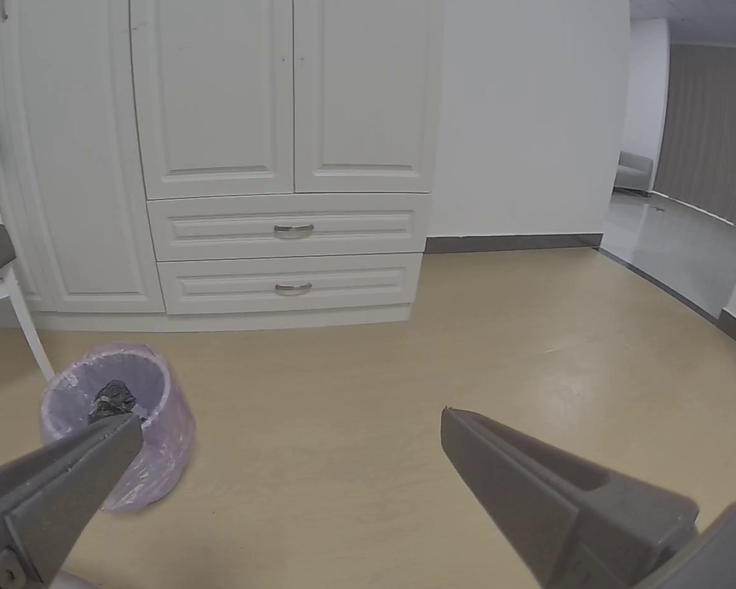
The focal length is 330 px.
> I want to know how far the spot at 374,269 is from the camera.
99.8 centimeters
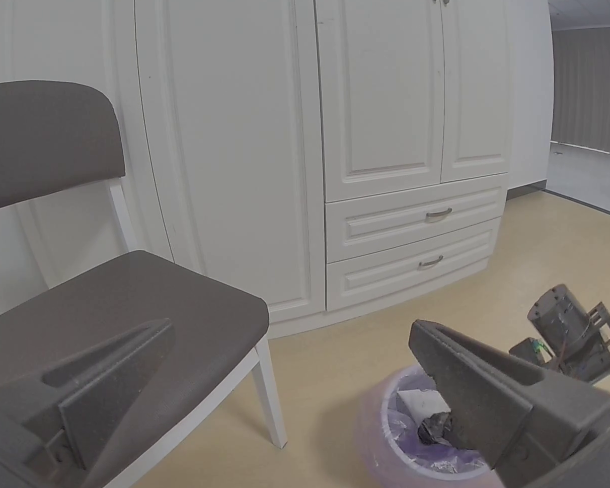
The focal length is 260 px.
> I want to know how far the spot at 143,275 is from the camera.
40.6 centimeters
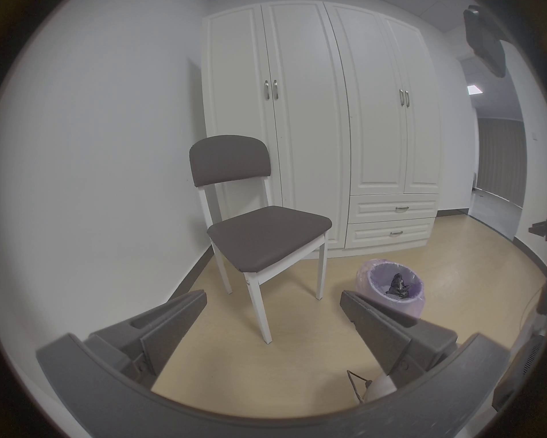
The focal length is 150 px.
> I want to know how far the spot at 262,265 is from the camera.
34.5 centimeters
